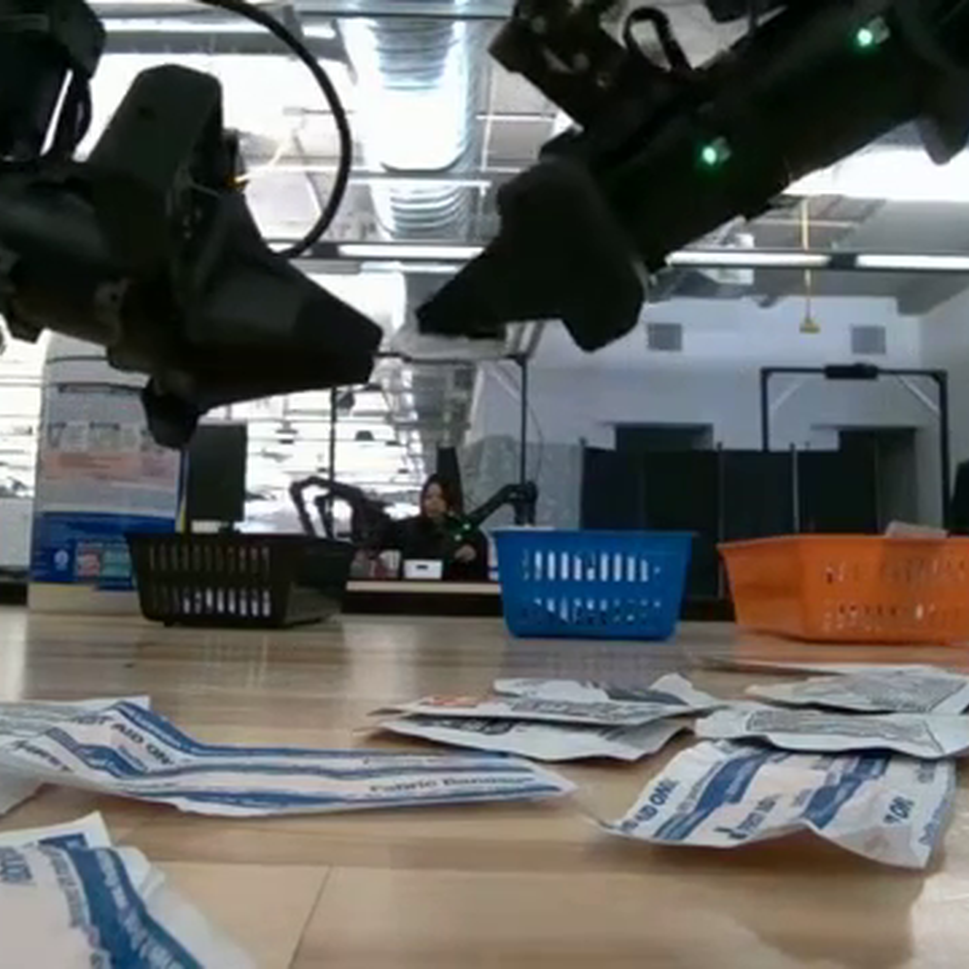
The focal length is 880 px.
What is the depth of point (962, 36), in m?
0.312
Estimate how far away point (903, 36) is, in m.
0.283
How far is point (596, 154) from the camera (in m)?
0.318
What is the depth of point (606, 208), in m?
0.282
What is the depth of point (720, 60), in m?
0.311
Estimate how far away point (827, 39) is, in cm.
29.1
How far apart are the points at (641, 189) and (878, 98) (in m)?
0.081
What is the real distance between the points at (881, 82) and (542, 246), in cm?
13.0
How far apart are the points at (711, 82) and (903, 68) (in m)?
0.060
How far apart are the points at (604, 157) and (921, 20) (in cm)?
10.7
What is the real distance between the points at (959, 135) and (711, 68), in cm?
8.4
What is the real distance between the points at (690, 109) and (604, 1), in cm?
4.9
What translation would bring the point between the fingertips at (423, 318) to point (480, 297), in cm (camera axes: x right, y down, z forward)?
2.4, -0.5, -2.3
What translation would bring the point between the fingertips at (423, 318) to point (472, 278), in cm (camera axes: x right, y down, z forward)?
2.0, -1.2, -2.7
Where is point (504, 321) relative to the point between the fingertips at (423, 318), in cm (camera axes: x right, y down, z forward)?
3.4, 0.5, -2.3
